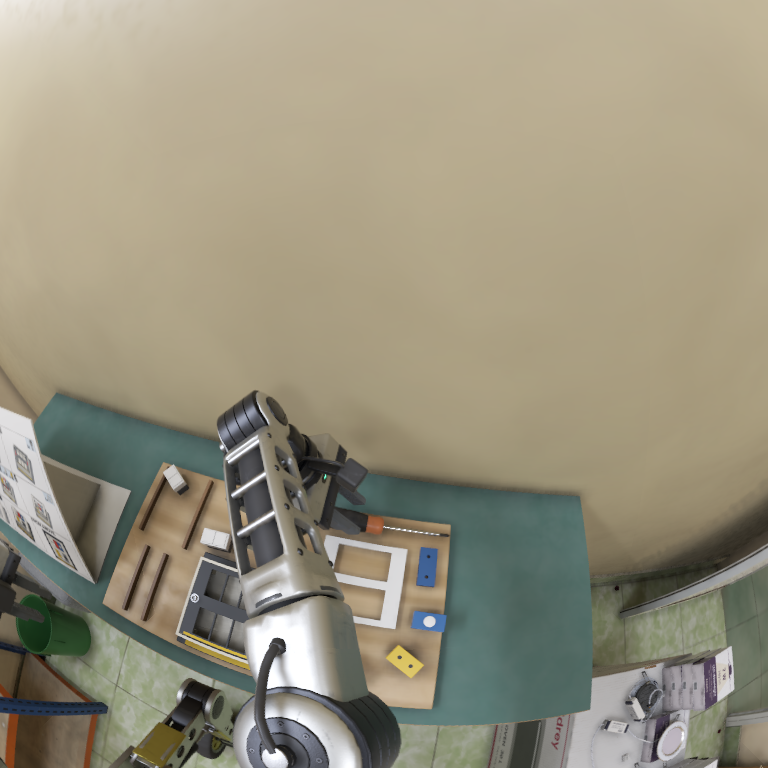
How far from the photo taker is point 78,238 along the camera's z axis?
0.293 metres

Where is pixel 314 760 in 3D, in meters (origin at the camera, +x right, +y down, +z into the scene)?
(-0.034, 0.183, 0.088)

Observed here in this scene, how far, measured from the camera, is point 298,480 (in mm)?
280

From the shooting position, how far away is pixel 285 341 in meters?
0.381

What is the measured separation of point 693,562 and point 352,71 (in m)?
2.035

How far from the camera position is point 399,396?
0.420 meters

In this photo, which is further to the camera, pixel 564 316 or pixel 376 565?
pixel 376 565

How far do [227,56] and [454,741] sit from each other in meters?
1.619

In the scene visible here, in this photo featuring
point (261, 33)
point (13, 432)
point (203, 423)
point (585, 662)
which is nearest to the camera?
point (261, 33)

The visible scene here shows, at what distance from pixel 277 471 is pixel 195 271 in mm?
242

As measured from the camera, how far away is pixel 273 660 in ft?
0.449

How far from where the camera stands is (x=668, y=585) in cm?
101.3

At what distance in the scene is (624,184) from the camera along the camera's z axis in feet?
0.642

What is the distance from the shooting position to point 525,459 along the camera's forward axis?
48.2 centimetres

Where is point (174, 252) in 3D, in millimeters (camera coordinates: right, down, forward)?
(-232, -146, 306)

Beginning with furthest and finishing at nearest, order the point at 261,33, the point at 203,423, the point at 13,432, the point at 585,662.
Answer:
the point at 203,423
the point at 585,662
the point at 13,432
the point at 261,33

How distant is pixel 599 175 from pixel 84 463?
918 mm

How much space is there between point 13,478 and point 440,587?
0.719 metres

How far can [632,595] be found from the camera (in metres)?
1.016

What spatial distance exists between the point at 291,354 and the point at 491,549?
0.419 m

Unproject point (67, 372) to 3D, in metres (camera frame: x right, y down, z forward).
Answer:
(-0.722, -0.026, 0.533)

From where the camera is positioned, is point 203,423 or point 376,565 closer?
point 376,565

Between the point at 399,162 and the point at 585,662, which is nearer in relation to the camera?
the point at 399,162
